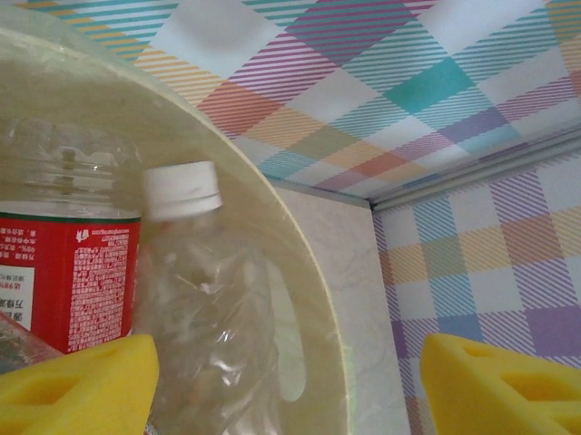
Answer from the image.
[request] Which side would I find the bin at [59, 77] on relative to my fingers, left or right?
[reply] The answer is left.
[request] What's the lateral misalignment of the bottle at [71, 204] relative to the jaws in mm?
[reply] Just about 81 millimetres left.
[request] How big is the sideways gap from the hand to the printed white label at [16, 280], and which way in mm?
[reply] Close to 93 millimetres left.
[request] How far is the bottle at [71, 204] beyond where the jaws currently end, along the gripper axis in mm?
[reply] It's 53 millimetres.
[request] remaining end effector advance to the printed white label at [16, 280] in mm?
[reply] It's 32 millimetres.
[request] In the direction the gripper is pointing, how far off is the bin in mm?
[reply] About 68 millimetres, forward only.
